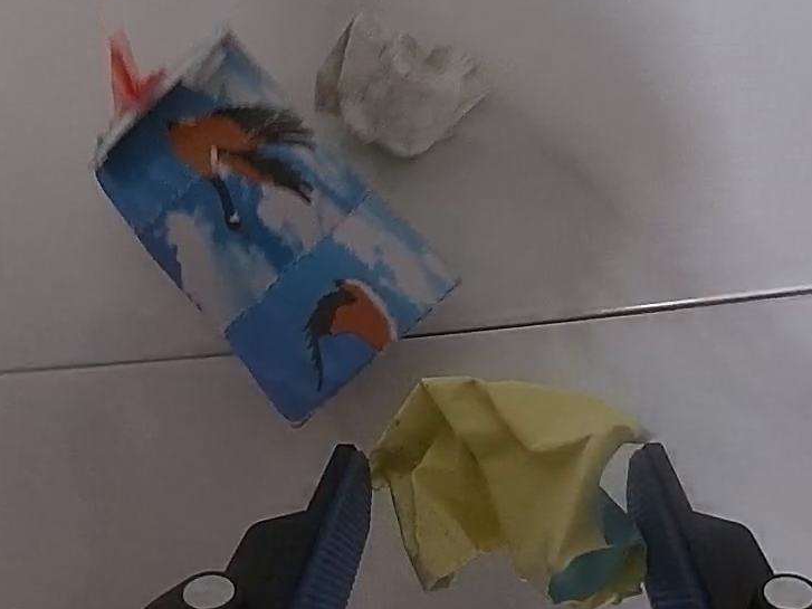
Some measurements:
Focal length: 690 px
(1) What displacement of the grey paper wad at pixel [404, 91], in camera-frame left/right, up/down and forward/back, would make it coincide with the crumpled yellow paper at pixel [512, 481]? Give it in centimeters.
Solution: right 2.6 cm / down 8.0 cm / back 6.5 cm
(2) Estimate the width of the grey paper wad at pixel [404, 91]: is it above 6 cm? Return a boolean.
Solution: false
